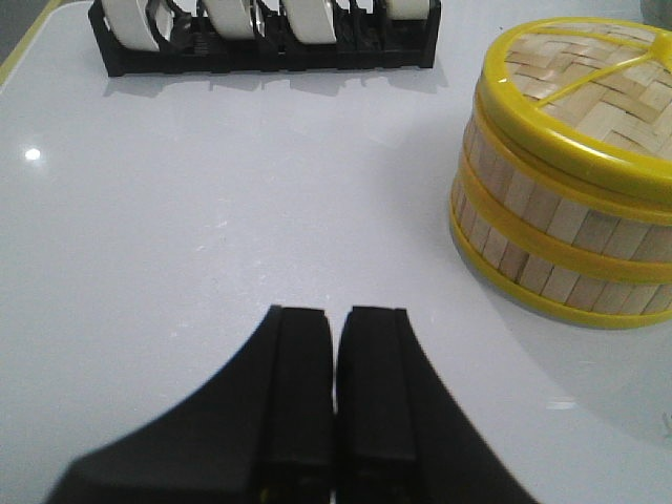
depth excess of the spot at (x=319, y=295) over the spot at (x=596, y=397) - 0.06 meters
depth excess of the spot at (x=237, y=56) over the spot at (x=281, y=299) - 0.22 meters
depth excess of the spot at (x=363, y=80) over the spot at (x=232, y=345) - 0.26 meters
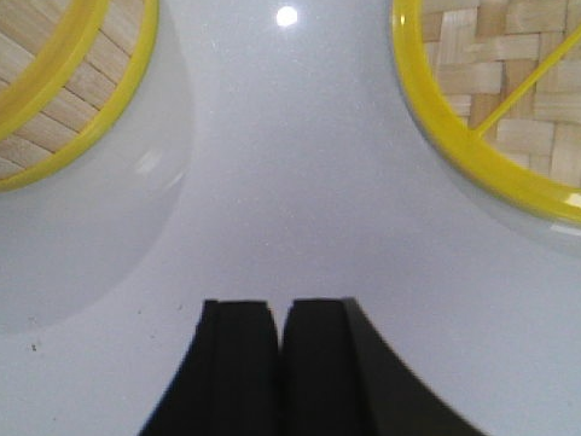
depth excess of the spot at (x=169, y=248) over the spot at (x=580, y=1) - 0.06 meters
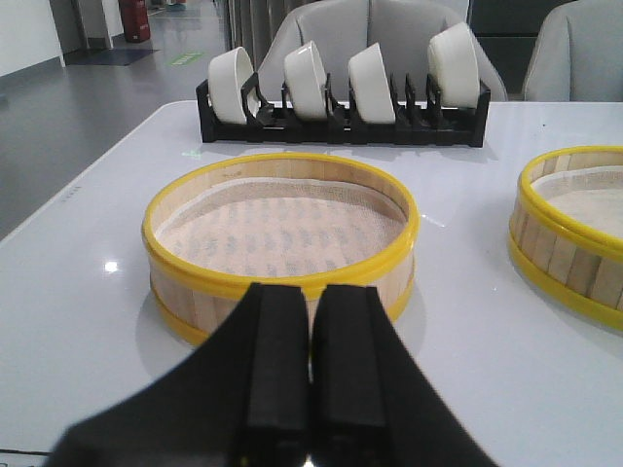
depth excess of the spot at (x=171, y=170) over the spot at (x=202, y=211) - 0.16 meters
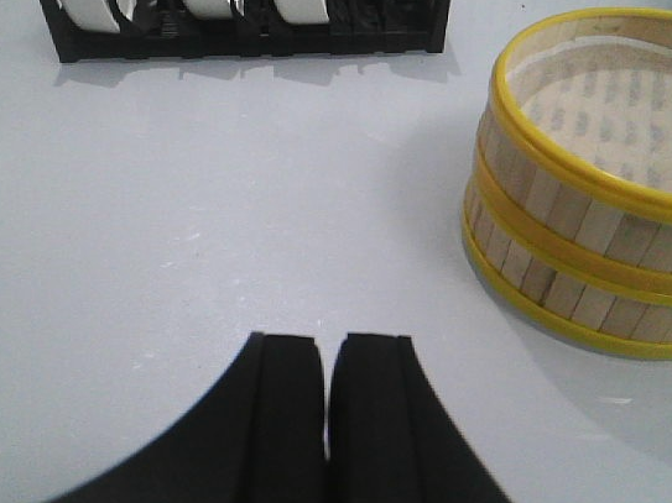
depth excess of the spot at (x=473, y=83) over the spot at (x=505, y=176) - 0.23 meters
